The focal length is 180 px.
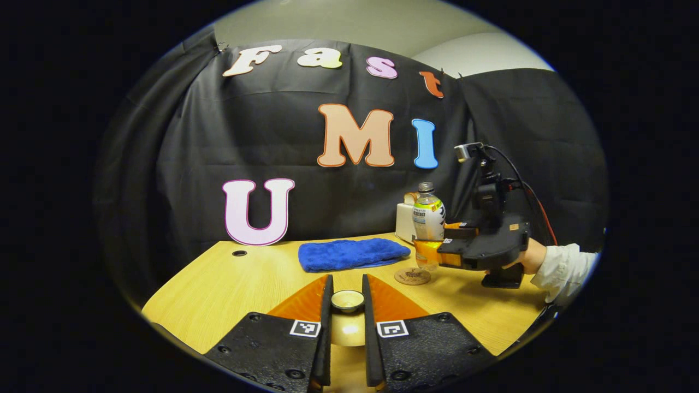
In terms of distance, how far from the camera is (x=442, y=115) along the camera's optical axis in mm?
915

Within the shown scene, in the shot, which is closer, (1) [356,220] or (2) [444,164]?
(1) [356,220]

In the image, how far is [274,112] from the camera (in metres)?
0.63

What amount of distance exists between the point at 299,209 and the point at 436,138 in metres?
0.89

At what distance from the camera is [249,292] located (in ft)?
0.91

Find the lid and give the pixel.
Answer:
(348,301)

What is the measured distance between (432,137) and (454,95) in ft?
2.06

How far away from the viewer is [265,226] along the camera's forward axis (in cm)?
68.4

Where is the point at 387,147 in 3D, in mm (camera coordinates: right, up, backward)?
(187, 286, -796)

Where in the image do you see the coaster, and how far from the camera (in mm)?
(412,276), 374 mm

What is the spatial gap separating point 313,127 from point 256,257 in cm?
61.4

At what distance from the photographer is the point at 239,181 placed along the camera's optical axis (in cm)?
63.7

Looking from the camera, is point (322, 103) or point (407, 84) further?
point (407, 84)

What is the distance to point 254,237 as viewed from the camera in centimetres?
61.2

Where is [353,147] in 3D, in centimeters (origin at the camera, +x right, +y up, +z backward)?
(2.1, 26.1, -73.1)

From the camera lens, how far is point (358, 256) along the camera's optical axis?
1.547 ft

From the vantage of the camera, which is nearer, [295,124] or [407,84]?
[295,124]

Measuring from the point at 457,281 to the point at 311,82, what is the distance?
3.382 ft

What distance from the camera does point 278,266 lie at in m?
0.44
